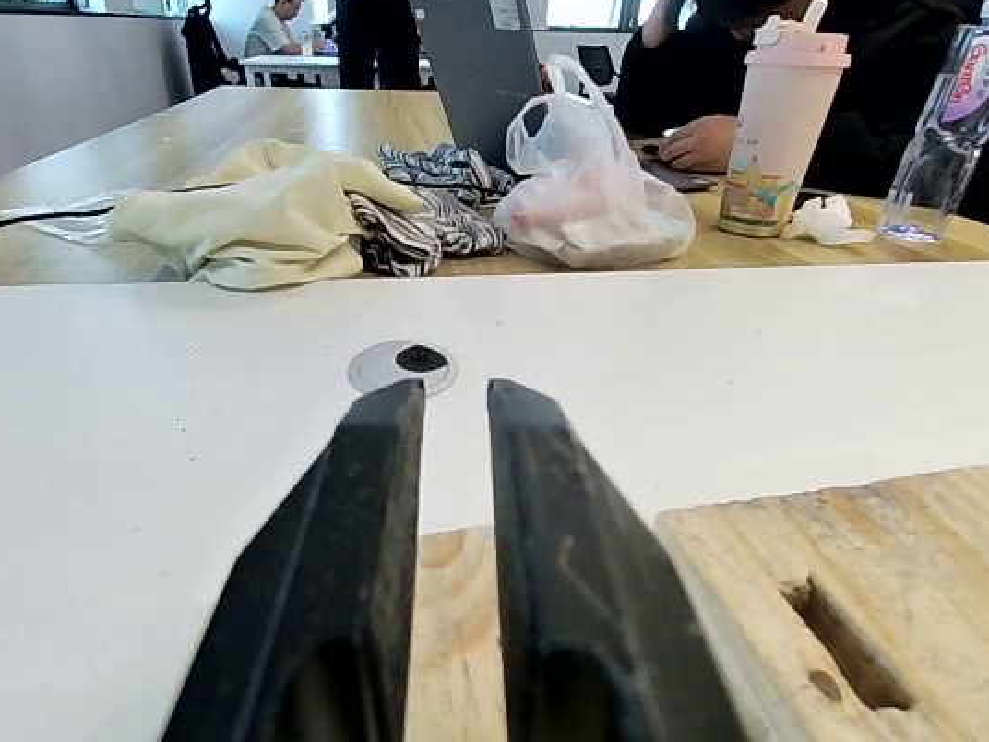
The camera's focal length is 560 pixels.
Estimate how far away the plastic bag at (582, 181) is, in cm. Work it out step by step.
Actual span ≈ 12.4 cm
Opposite edges: (510, 239), (629, 145)
Span in pixels = √((629 - 510)² + (239 - 145)²) = 152 px
Distance from the camera = focal length · actual span / span in pixels = 560 · 12.4 / 152 = 45.7 cm
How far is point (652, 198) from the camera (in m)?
0.476
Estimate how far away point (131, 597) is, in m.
0.174
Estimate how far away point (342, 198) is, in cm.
39.3
